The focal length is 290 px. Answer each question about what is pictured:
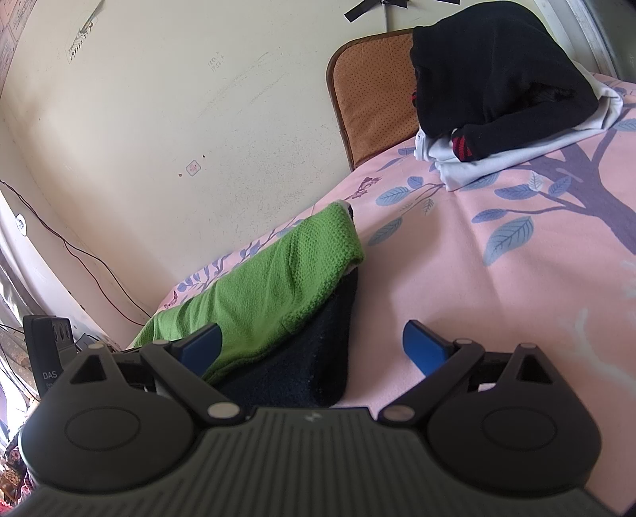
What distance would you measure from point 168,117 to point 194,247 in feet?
1.052

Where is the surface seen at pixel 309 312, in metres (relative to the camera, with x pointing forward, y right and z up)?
(0.193, -0.002, -0.037)

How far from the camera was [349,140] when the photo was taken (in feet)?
1.588

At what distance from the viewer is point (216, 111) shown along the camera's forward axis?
0.504 m

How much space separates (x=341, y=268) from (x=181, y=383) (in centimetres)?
13.8

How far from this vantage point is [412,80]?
1.291ft

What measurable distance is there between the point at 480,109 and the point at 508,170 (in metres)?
0.066

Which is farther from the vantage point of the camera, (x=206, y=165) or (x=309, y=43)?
(x=206, y=165)

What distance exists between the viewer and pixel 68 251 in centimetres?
74.4

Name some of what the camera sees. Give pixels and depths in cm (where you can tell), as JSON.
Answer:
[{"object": "green knit garment", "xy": [278, 286], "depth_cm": 25.1}, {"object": "dark cloth", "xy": [314, 366]}]

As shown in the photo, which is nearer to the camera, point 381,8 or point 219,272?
point 381,8

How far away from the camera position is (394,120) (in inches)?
17.22

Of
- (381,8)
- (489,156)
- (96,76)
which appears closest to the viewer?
(489,156)

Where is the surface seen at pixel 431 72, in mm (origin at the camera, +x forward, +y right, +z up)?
(254, 129, 197)

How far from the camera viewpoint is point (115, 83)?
0.486 m

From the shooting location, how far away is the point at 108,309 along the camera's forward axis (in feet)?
2.656

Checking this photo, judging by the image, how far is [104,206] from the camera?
686 mm

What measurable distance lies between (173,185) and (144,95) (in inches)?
8.78
